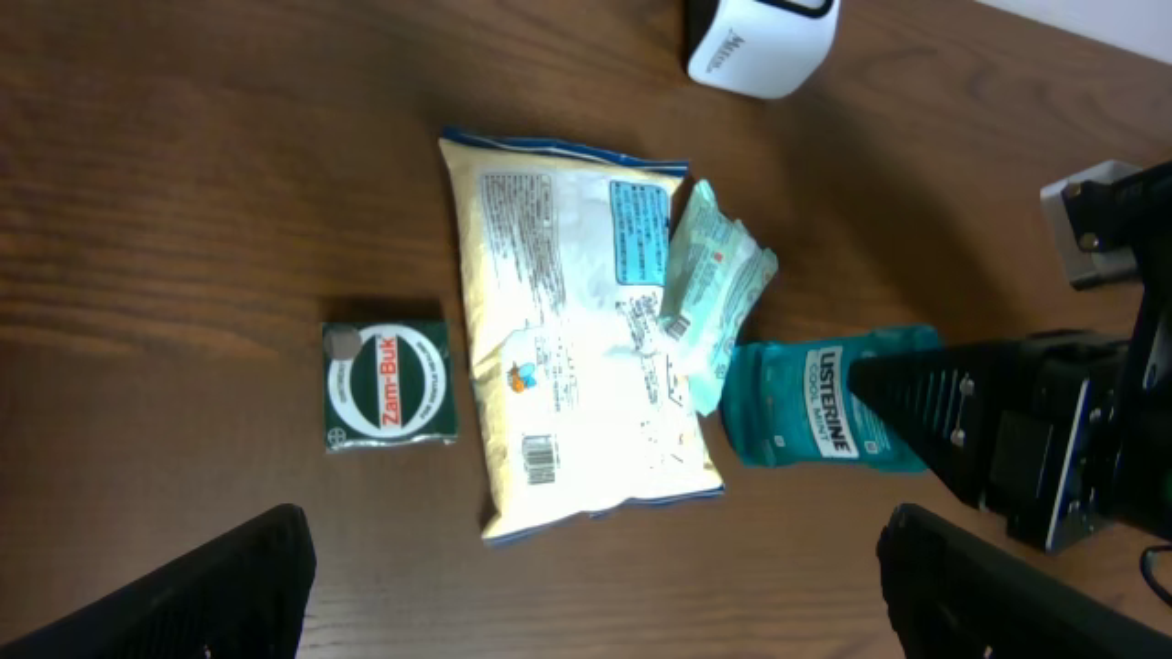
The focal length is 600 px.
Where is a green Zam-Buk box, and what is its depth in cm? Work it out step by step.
Pixel: (389, 357)
Edges: (327, 387), (454, 384)
Size in the image = √((454 - 327)² + (387 - 384)²) = 127 px
Real size ≈ 6.0 cm
Depth = focal length × real size / size in the image = 600 × 6.0 / 127 = 28.3 cm
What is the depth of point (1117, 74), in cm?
61.1
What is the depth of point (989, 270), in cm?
49.4
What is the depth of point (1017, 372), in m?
0.207
